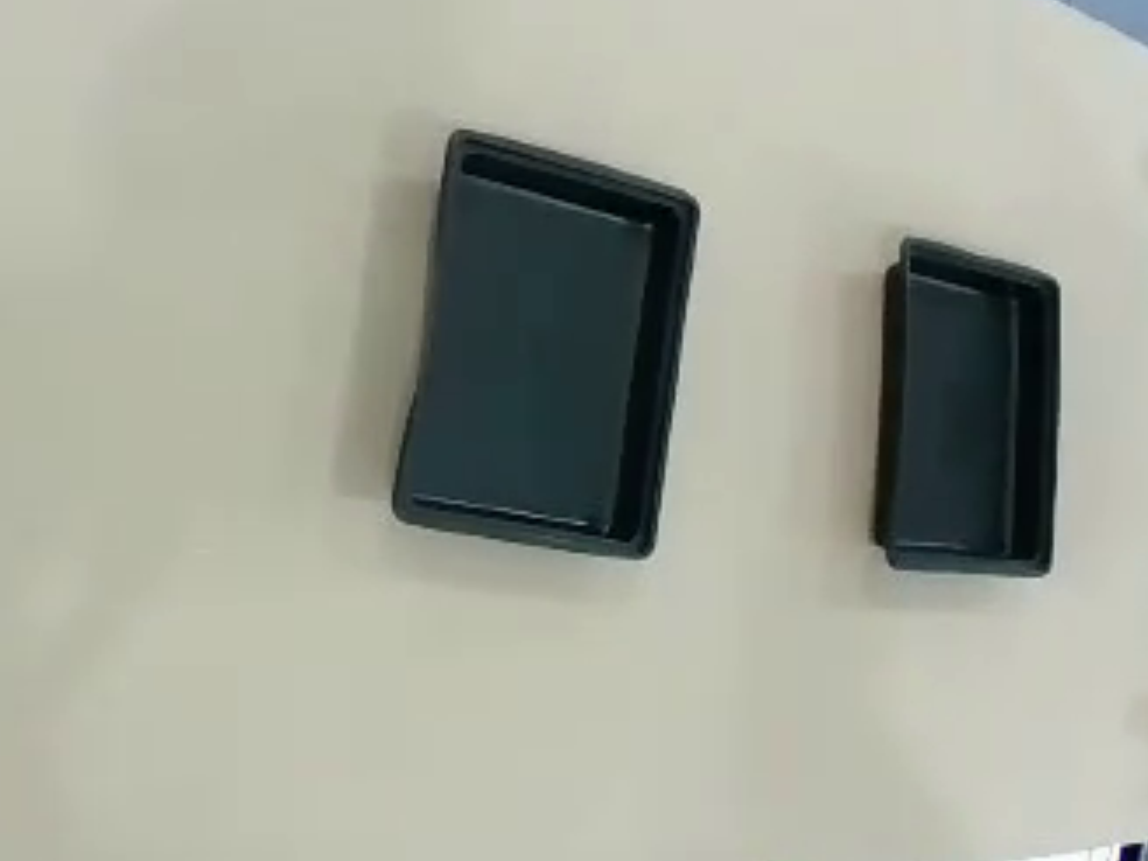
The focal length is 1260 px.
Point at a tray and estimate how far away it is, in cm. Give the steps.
Pixel: (558, 253)
Endpoints: (520, 539), (579, 162)
Size in pixels = sqrt((579 - 520)^2 + (539 - 162)^2) = 382 px
True size ≈ 18.9 cm
Depth = focal length * true size / size in pixels = 1260 * 18.9 / 382 = 62.3 cm
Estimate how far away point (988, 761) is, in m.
0.744
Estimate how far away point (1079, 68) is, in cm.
76.8
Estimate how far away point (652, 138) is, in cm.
64.8
